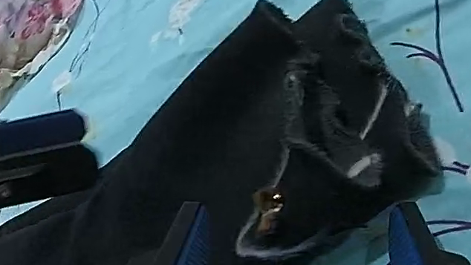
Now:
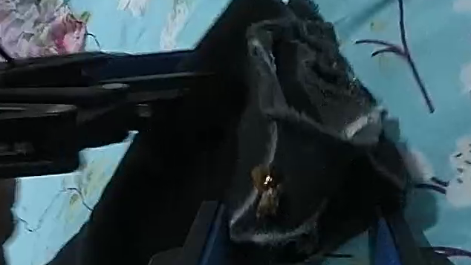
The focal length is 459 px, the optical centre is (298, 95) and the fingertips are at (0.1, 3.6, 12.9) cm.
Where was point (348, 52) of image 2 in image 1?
[382, 50]
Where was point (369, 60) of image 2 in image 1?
[404, 60]
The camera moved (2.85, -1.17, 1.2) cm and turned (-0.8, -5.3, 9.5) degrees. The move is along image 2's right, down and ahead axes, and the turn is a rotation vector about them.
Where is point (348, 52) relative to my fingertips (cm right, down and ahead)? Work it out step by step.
Same point in image 1: (382, 50)
Lens distortion: small
With the camera's turn undone = (382, 50) rotated by (0.8, 5.3, -9.5) degrees = (417, 25)
Disparity in x = 417 - 348 = 69 px
Pixels from centre = 417 - 298 = 119 px
Depth = (focal length * move right - pixels from centre * move ahead) / disparity = (459 * 2.85 - 119 * 1.2) / 69 = (1308.15 - 142.8) / 69 = 1165.35 / 69 = 16.9 cm
Right of the camera = (x - centre x) * depth / focal length = (348 - 298) * 16.9 / 459 = 1.8 cm
Down from the camera = (y - centre y) * depth / focal length = (52 - 95) * 16.9 / 459 = -1.6 cm
Offset = (right, down, depth) - fingertips = (1.8, -1.6, 16.9) - (0.1, 3.6, 12.9) = (1.7, -5.2, 4.0) cm
Would the fingertips close on that exact spot? no
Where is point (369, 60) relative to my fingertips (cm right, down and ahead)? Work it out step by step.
Same point in image 1: (404, 60)
Lens distortion: small
With the camera's turn undone = (404, 60) rotated by (0.8, 5.3, -9.5) degrees = (442, 32)
Disparity in x = 442 - 369 = 73 px
Pixels from centre = 442 - 298 = 144 px
Depth = (focal length * move right - pixels from centre * move ahead) / disparity = (459 * 2.85 - 144 * 1.2) / 73 = (1308.15 - 172.8) / 73 = 1135.35 / 73 = 15.6 cm
Right of the camera = (x - centre x) * depth / focal length = (369 - 298) * 15.6 / 459 = 2.4 cm
Down from the camera = (y - centre y) * depth / focal length = (60 - 95) * 15.6 / 459 = -1.2 cm
Offset = (right, down, depth) - fingertips = (2.4, -1.2, 15.6) - (0.1, 3.6, 12.9) = (2.3, -4.8, 2.7) cm
Would the fingertips close on that exact spot? no
